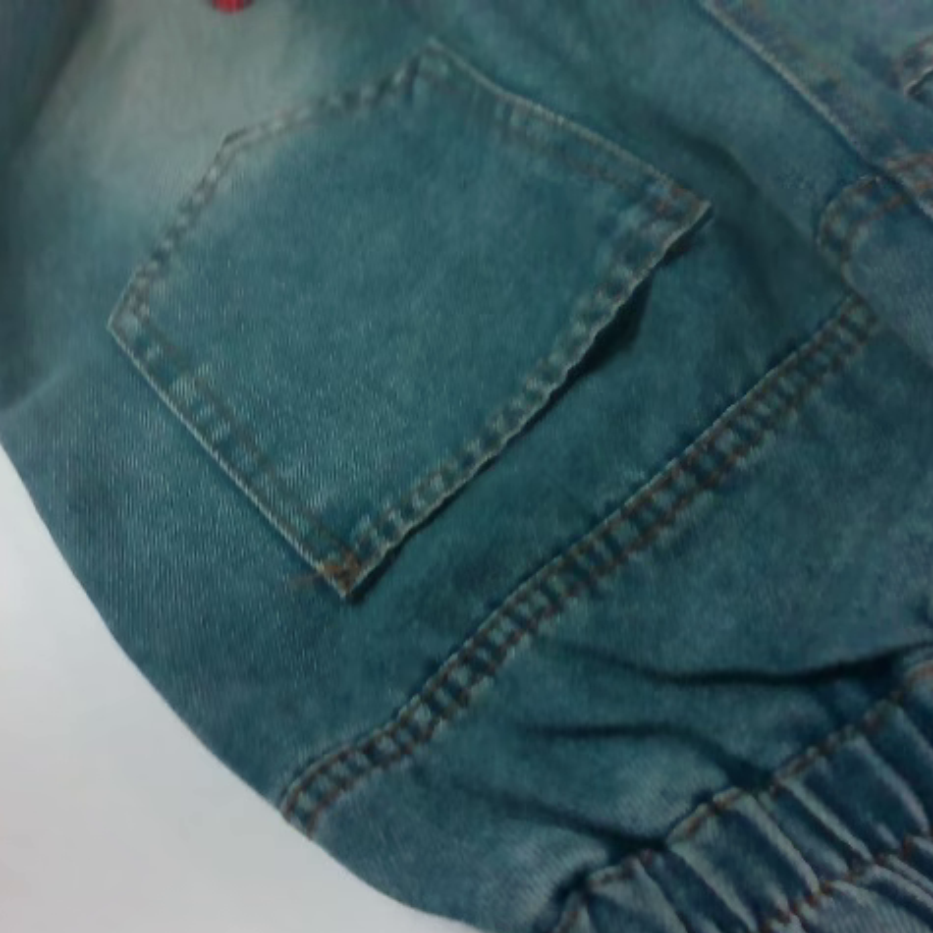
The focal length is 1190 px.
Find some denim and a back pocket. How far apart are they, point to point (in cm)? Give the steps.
Denim: at (507, 393), depth ≈ 26.9 cm
Back pocket: at (393, 264), depth ≈ 29.7 cm
Offset in the image plane ≈ 4.3 cm
Depth offset = 29.7 - 26.9 = 2.8 cm
Distance = √(offset in the image plane² + depth offset²) = √(4.3² + 2.8²) = 5.1 cm
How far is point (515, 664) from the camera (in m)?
0.240
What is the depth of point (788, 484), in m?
0.239
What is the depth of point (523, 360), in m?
0.271
